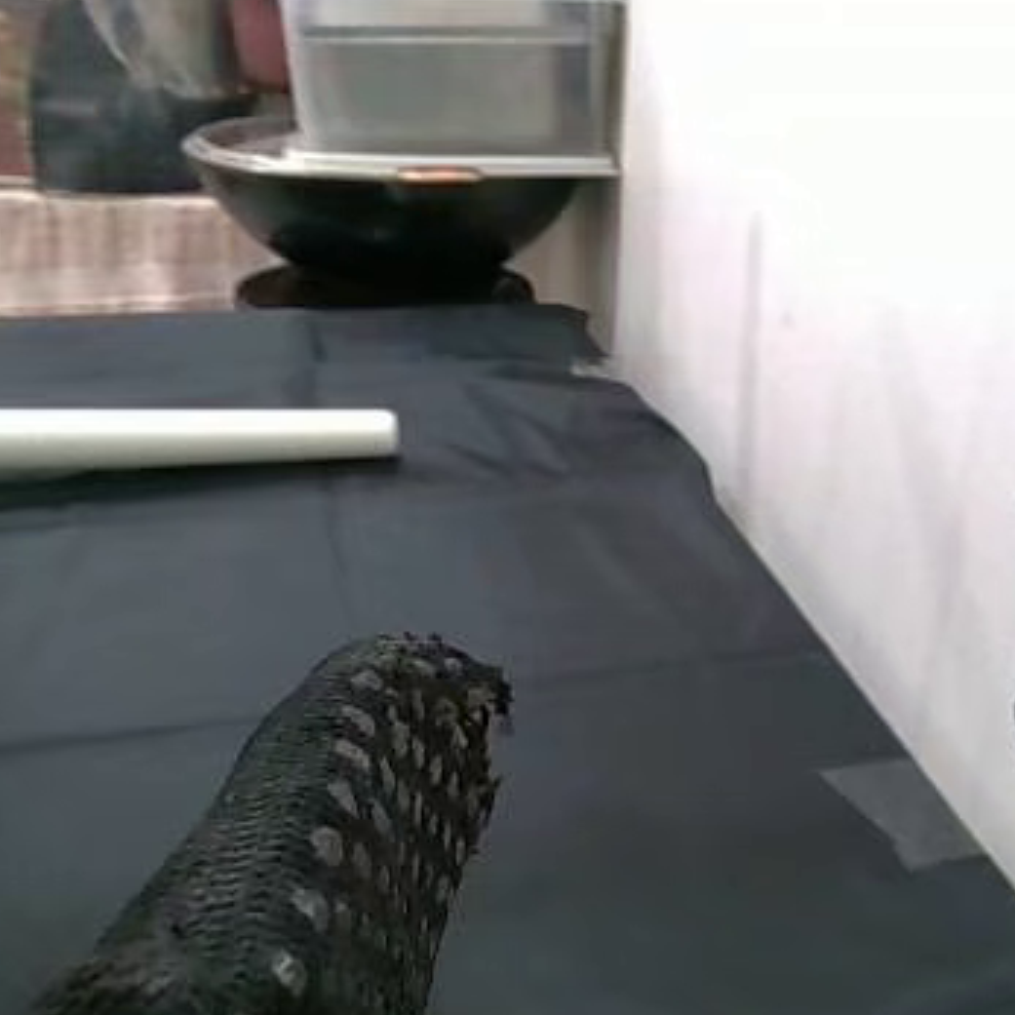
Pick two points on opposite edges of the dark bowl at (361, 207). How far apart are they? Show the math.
Actual size ~ 28.9 cm
Opposite edges: (199, 175), (529, 241)
Size in the image = sqrt((529 - 199)**2 + (241 - 175)**2) = 337 px
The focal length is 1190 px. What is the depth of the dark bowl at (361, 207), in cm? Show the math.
Distance from the camera = focal length * actual size / size in the image = 1190 * 28.9 / 337 = 102.1 cm
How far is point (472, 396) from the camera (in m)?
0.788
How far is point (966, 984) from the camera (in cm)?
35.9
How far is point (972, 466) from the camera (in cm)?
48.2
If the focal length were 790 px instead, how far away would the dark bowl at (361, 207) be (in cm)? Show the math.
Distance from the camera = focal length * actual size / size in the image = 790 * 28.9 / 337 = 67.7 cm
